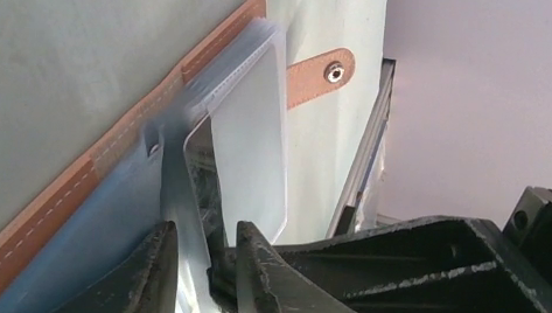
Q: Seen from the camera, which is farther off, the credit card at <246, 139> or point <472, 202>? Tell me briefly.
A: Point <472, 202>, I'd say.
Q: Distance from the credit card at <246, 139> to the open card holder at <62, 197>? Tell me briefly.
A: Around 7.2 centimetres.
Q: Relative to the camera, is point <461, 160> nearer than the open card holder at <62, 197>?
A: no
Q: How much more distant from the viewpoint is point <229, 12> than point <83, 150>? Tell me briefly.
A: 6.0 centimetres farther.
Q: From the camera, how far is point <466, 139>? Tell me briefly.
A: Maybe 66.5 centimetres.
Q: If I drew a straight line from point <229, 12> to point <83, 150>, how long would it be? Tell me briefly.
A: The distance is about 8.0 centimetres.
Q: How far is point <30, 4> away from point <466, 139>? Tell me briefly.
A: About 64.4 centimetres apart.
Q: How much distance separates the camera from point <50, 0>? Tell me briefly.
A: About 8.9 centimetres.
